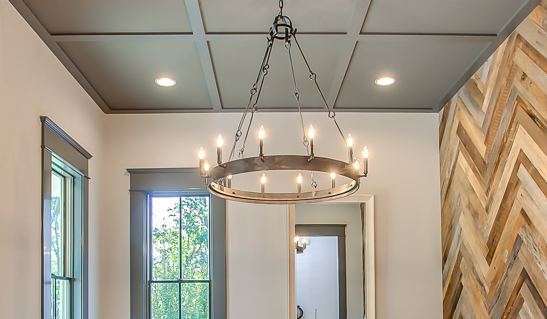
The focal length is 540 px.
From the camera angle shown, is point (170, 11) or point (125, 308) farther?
point (125, 308)

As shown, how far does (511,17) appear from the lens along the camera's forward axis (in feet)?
8.72

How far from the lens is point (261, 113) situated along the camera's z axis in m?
4.08

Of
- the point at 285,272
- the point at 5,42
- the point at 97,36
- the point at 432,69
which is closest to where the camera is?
the point at 5,42

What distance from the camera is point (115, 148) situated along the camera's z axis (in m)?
4.00

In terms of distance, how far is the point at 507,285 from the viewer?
2838mm

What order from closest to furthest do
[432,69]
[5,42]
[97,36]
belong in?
[5,42] → [97,36] → [432,69]

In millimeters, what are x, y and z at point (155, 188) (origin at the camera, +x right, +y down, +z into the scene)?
(-851, 208, 3945)

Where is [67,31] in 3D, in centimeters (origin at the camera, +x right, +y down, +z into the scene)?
(-103, -64, 273)

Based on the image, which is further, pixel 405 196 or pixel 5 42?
pixel 405 196

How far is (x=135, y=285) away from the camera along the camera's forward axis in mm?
3824

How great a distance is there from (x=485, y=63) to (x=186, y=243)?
2.34m

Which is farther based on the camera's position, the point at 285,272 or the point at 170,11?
the point at 285,272

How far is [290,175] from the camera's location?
13.2ft

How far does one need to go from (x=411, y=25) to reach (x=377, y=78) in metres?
0.73

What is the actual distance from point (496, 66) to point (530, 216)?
870 mm

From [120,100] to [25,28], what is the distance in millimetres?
1259

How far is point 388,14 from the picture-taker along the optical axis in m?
2.64

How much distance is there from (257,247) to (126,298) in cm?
99

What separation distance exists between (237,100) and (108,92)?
34.4 inches

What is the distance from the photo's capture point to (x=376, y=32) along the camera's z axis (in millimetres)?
2830

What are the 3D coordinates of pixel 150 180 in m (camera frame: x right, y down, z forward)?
(-0.90, 0.15, 3.96)

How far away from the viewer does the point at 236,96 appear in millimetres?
3754
